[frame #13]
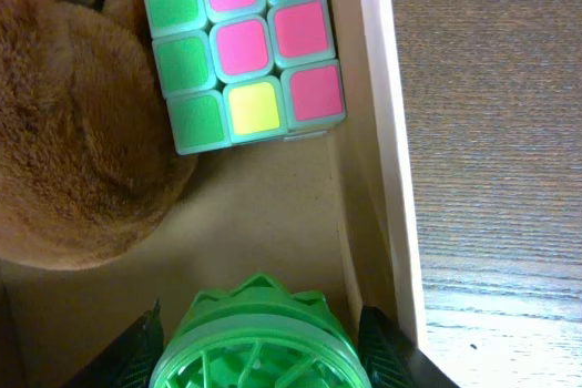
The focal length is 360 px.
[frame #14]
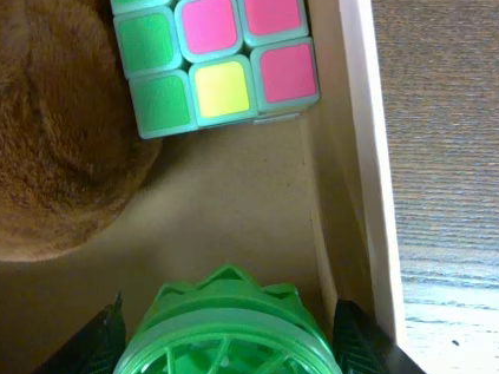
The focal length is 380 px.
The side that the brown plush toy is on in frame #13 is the left.
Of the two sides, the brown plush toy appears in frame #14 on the left.
